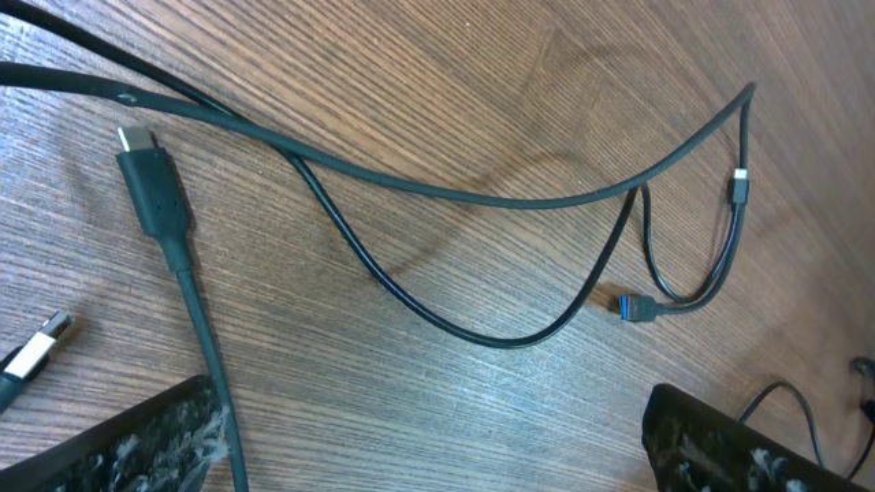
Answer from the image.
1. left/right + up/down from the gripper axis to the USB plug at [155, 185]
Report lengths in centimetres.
left 8 cm and up 3 cm
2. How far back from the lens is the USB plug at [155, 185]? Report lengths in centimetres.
approximately 12 cm
